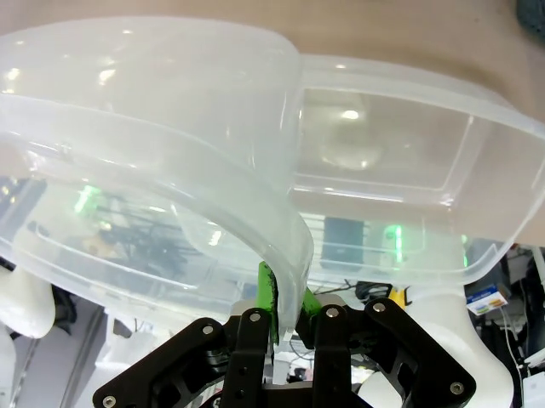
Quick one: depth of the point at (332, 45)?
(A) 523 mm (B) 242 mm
(B)
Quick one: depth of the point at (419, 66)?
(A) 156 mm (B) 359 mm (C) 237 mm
(C)
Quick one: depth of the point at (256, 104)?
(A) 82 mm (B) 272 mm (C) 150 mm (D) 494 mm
(B)
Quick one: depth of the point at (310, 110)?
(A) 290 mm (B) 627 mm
(A)
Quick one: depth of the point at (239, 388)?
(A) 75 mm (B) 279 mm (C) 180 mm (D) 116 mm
(A)
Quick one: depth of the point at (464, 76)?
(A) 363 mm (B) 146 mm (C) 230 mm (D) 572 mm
(C)
